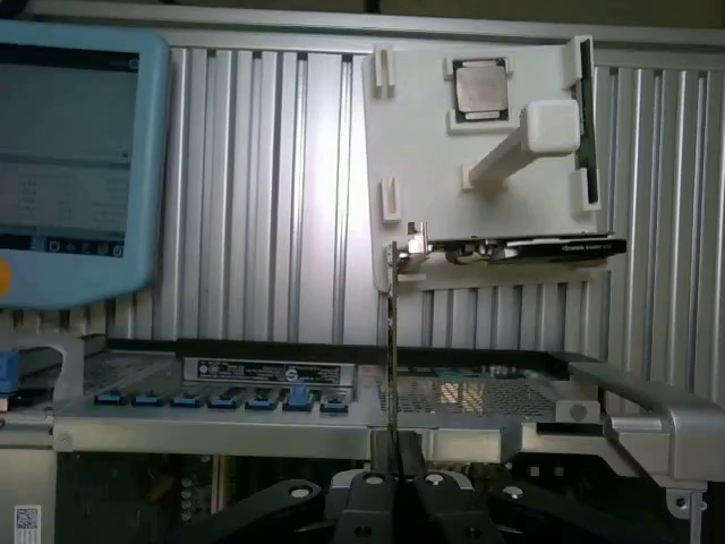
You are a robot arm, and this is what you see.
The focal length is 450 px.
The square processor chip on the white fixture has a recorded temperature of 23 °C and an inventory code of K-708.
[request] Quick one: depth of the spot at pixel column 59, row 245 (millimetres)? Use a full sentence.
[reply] Along the camera's viewing axis, the spot at pixel column 59, row 245 is 343 millimetres out.
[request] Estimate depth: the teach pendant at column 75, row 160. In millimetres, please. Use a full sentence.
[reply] Measured from the camera, the teach pendant at column 75, row 160 is 346 millimetres away.
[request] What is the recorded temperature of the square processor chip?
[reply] 23 °C
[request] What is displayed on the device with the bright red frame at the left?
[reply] The device's frame is light blue, not red.
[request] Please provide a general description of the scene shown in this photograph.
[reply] A white fixture holding a square processor chip and other computer components rests on a ribbed metallic surface, with a blue-framed screen device to the left. Below it is an open metal chassis with a row of blue-marked parts and a perforated panel. Black gripper fingers extend into view from the bottom edge.
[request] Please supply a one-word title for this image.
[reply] Hardware
